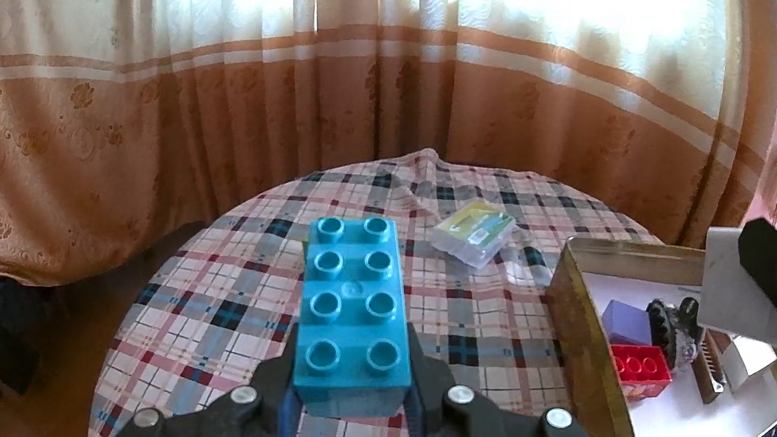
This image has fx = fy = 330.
- the long blue toy brick at pixel (351, 370) - width (centimetres): 3.1
- camera depth of the long blue toy brick at pixel (351, 370) (centimetres): 8.2
- the purple block distance to camera (centimetres): 17.1
